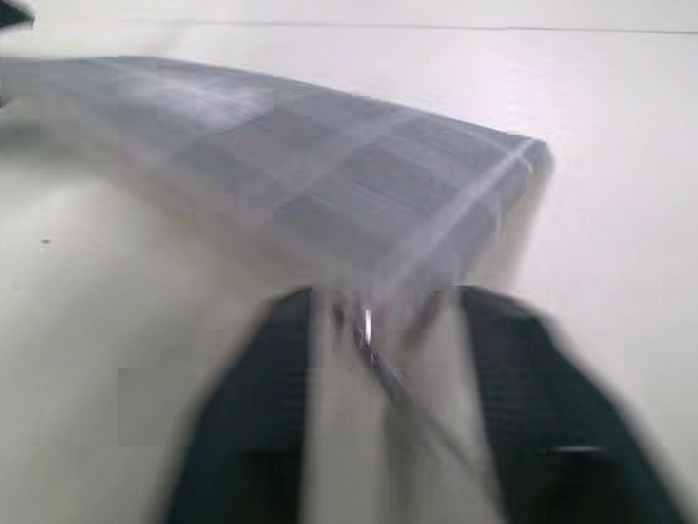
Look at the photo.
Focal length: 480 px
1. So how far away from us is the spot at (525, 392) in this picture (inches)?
Around 2.6 in
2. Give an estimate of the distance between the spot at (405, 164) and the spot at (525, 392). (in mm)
Around 92 mm
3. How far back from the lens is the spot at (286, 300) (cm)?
Around 9.0 cm
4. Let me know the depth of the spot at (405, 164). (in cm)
Around 14.4 cm
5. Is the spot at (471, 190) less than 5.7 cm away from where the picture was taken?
No
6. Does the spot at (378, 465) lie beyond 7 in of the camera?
No
